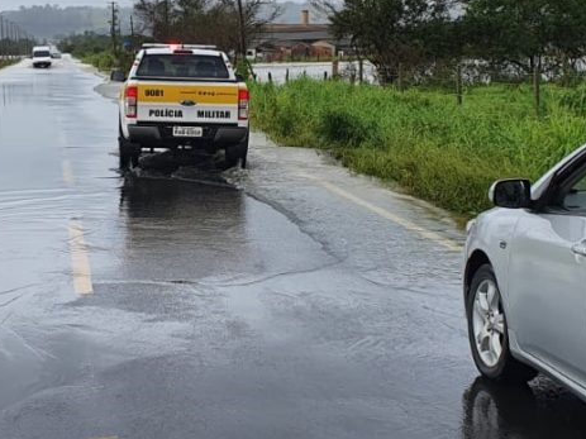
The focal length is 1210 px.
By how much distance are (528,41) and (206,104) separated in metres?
34.8

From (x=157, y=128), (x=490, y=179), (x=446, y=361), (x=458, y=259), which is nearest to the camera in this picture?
(x=446, y=361)

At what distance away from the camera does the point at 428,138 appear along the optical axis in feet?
59.1

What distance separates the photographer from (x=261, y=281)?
29.6 feet

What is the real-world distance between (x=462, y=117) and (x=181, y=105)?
15.8 feet

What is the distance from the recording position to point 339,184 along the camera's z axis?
52.2 feet

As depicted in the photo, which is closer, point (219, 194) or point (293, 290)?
point (293, 290)

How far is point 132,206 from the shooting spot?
13490mm

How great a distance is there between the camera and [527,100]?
27.7 metres

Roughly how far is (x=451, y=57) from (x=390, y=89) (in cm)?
1079

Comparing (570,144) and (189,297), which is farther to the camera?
(570,144)

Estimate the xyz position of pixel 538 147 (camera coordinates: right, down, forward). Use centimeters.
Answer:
(301, -88, 1466)

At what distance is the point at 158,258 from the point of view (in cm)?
1005

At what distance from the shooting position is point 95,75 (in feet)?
255

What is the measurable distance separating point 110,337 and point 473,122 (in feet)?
38.6

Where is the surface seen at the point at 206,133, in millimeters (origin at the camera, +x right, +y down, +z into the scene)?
(-1243, -1253, 17581)

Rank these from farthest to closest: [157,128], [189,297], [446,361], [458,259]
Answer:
1. [157,128]
2. [458,259]
3. [189,297]
4. [446,361]

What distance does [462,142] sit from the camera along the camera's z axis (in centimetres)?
1660

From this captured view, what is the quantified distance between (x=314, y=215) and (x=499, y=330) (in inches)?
262

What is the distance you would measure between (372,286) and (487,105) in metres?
16.7

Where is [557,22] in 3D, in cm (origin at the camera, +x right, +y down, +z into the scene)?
(1166, -870, 5239)

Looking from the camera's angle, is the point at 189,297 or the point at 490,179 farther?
the point at 490,179

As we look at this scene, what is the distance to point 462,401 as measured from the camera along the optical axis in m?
5.99
